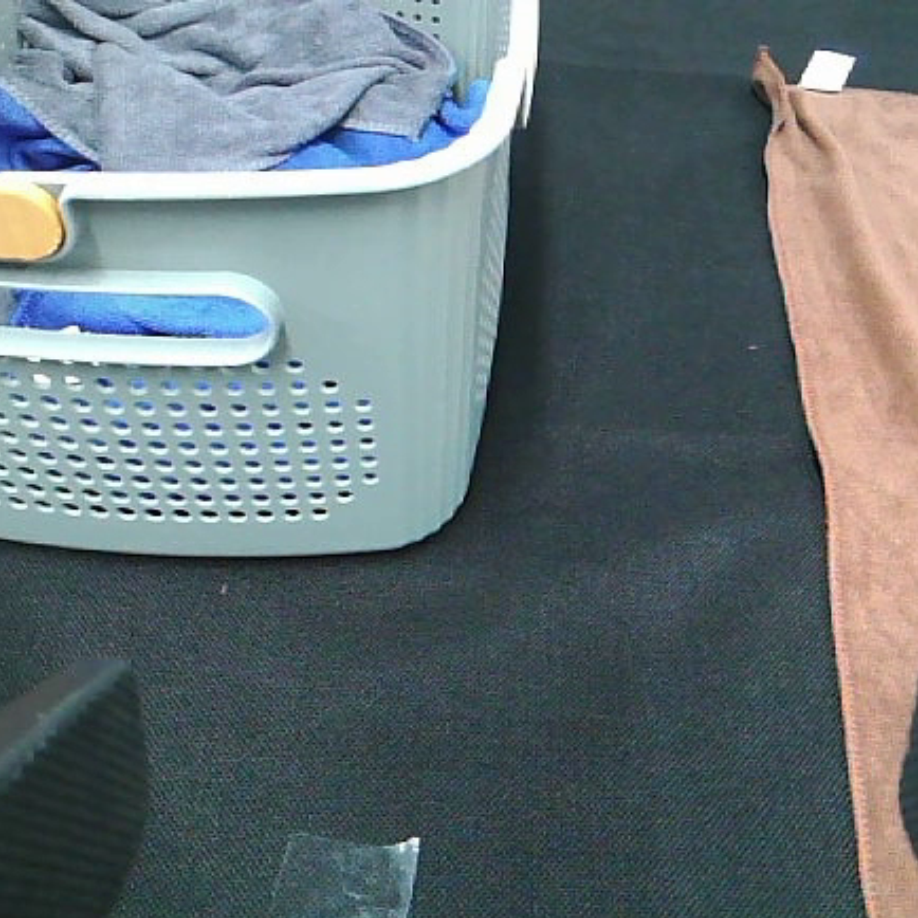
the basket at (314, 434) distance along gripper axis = 24.3cm
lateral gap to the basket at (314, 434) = left 7.1cm
